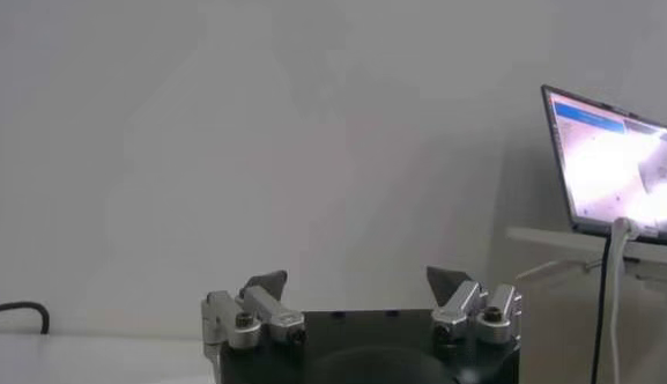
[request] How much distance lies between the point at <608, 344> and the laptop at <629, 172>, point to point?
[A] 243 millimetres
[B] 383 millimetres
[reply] [B] 383 millimetres
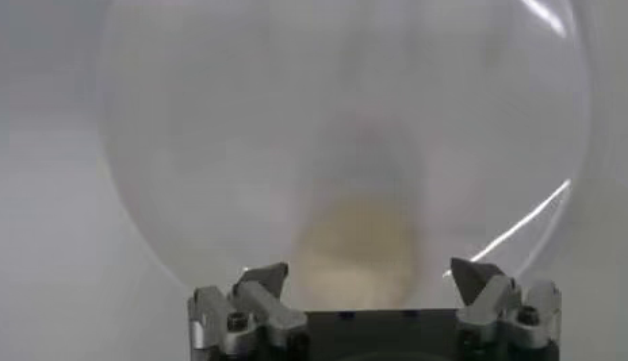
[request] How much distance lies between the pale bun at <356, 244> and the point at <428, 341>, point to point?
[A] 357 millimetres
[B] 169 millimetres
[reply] [B] 169 millimetres
